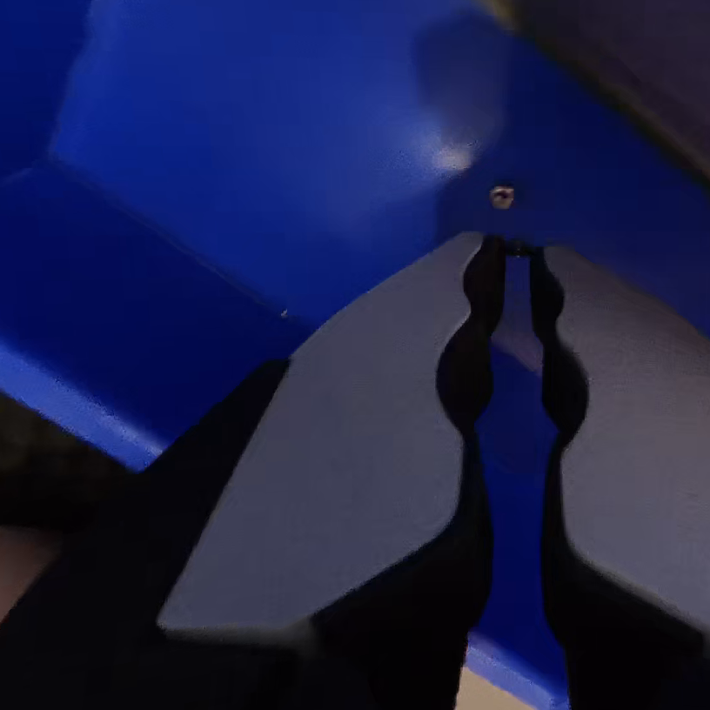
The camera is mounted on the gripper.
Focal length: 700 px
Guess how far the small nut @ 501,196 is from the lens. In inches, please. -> Looks like 5.8 in.
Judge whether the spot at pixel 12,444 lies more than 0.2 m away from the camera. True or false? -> True
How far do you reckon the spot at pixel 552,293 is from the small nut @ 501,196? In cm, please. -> 4.9 cm or so.
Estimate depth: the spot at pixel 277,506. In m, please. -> 0.079 m, roughly.
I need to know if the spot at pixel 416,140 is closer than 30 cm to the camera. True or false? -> True
